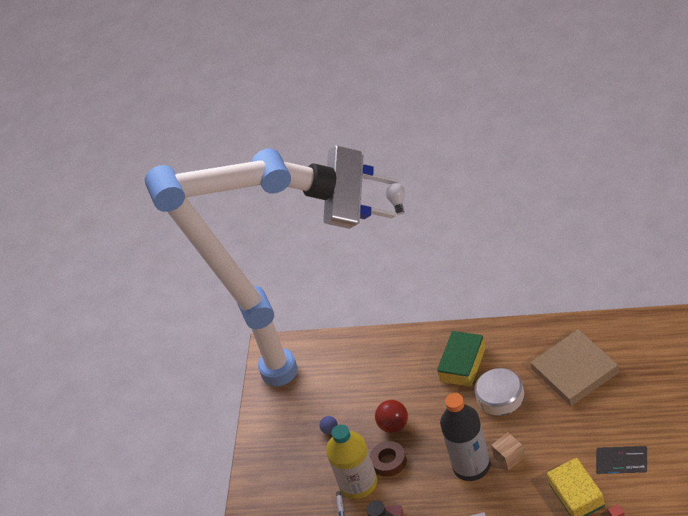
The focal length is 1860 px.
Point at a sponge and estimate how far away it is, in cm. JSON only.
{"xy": [575, 489], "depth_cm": 310.3}
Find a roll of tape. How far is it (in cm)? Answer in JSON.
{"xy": [391, 466], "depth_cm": 323.2}
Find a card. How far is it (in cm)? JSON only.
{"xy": [621, 459], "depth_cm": 316.5}
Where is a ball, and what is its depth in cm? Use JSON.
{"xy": [391, 416], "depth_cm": 326.1}
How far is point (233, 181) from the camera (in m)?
3.091
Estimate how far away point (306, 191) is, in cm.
317.7
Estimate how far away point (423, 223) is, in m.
4.813
